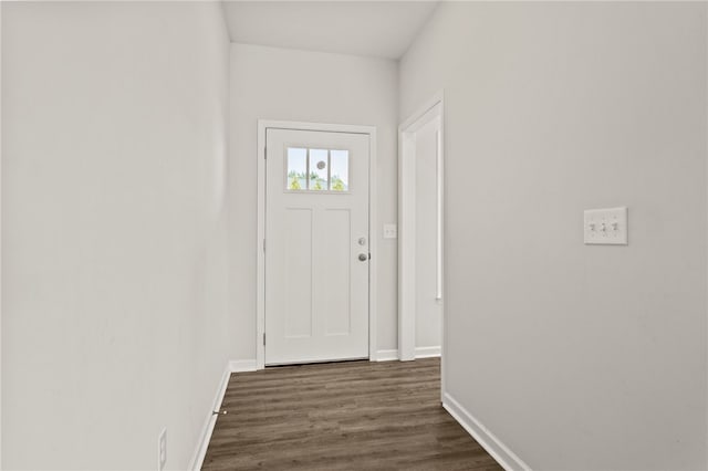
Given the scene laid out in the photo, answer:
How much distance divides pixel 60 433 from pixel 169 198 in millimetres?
792

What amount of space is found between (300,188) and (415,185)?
979 millimetres

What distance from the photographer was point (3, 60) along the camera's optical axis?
55 cm

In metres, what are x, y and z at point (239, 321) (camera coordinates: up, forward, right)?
(-0.67, 3.07, -0.90)

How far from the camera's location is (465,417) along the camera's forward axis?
213 cm

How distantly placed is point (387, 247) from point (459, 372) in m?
1.32

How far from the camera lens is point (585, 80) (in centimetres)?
134

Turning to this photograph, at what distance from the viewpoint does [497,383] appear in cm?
187

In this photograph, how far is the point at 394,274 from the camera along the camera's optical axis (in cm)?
334

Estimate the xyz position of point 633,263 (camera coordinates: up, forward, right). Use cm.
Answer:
(-8, 116, 83)

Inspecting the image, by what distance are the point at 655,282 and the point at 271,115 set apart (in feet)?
9.03

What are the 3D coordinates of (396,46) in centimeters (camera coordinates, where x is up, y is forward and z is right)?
(150, 312, 34)

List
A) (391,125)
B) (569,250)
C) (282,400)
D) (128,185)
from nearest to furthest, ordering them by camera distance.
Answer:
(128,185), (569,250), (282,400), (391,125)

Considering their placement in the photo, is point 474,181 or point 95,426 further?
point 474,181

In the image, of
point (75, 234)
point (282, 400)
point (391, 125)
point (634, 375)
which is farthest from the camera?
point (391, 125)

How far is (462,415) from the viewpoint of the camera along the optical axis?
2.15m

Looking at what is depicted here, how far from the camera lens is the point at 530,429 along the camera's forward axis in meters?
1.62

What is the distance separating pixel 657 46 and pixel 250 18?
8.08 feet

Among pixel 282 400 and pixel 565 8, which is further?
pixel 282 400

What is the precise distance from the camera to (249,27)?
2832 mm

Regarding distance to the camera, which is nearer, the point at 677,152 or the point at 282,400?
the point at 677,152

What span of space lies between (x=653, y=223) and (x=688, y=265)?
0.15 m

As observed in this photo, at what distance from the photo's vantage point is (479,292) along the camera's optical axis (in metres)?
2.04
